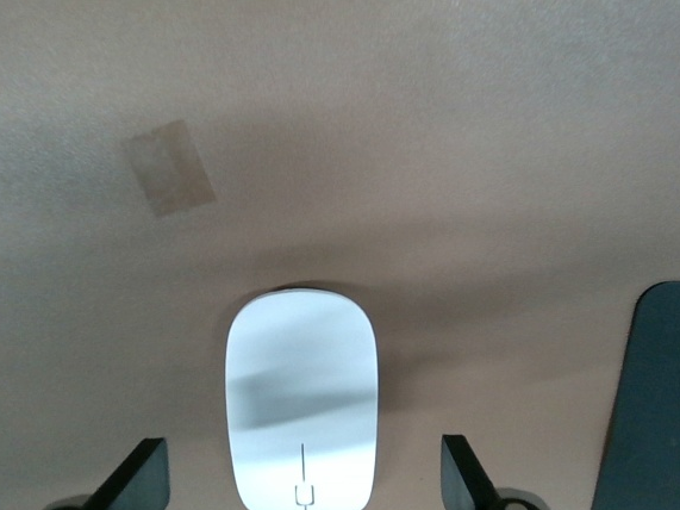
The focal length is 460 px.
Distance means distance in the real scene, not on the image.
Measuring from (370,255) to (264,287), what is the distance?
1.68 inches

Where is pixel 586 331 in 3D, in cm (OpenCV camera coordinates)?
(10.1, 3.2, 18.9)

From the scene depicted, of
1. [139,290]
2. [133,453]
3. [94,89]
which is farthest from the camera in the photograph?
[139,290]

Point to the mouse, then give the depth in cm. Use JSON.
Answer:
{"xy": [303, 415], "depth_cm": 18.4}

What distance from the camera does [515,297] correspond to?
183mm

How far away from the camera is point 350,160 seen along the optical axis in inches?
6.48

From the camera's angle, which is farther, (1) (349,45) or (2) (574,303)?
(2) (574,303)

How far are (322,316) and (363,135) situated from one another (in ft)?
0.22

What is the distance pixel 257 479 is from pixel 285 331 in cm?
7.0

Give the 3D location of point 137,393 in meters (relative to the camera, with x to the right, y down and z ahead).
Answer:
(-0.086, 0.059, 0.191)

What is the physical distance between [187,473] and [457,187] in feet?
0.56

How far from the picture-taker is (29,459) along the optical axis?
0.653 feet

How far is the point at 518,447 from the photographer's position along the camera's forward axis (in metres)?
0.21

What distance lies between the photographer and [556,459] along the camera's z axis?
8.21 inches

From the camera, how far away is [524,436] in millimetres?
204

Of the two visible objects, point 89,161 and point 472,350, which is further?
point 472,350

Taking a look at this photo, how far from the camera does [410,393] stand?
0.20 meters

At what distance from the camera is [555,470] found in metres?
0.21
